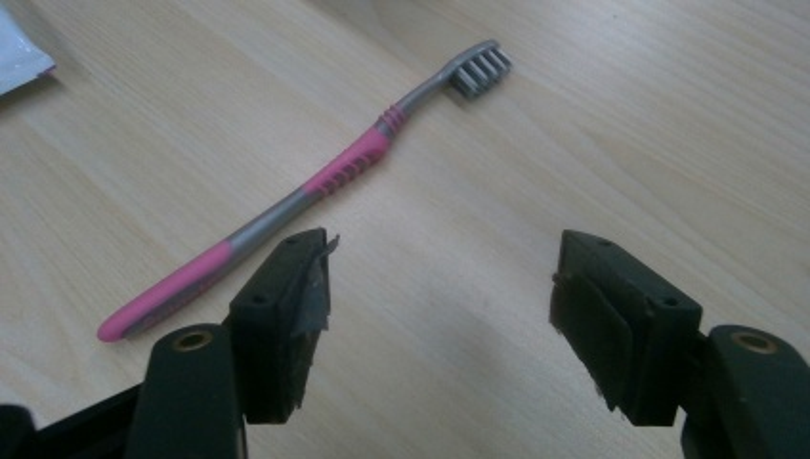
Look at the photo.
With the camera unmoved, the horizontal direction the toothpaste tube must move in to be centred is right.
For the toothpaste tube to get to the pink handle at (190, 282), it must be dragged across the image to the right.
Toward the toothpaste tube, the pink handle must move in the image in this vertical direction: up.
